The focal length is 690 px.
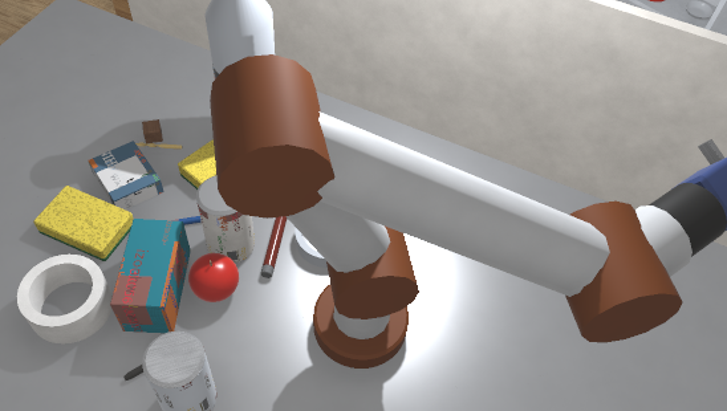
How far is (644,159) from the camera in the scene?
3.908 ft

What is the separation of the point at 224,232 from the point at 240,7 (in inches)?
11.27

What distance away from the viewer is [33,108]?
110.8cm

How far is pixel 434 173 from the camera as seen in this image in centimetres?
59.2

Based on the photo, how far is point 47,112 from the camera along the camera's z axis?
3.624 ft

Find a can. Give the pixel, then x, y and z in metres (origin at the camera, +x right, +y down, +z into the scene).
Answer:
(223, 224), at (-0.177, 0.024, 0.878)

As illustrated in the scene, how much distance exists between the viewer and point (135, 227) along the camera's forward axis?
898 mm

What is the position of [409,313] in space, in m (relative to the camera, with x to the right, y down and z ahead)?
(0.062, 0.145, 0.928)

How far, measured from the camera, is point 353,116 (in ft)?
3.740

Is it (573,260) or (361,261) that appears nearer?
(573,260)

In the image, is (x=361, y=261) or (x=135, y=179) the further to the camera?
(x=135, y=179)

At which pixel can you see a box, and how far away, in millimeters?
(126, 175), 1000 millimeters

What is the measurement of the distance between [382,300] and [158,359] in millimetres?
249

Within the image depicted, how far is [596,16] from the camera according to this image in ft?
3.396

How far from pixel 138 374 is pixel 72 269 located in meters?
0.169

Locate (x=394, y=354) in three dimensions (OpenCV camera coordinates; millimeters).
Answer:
(40, 191, 883)

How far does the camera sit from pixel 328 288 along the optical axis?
0.904m

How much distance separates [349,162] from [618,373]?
53.7 cm
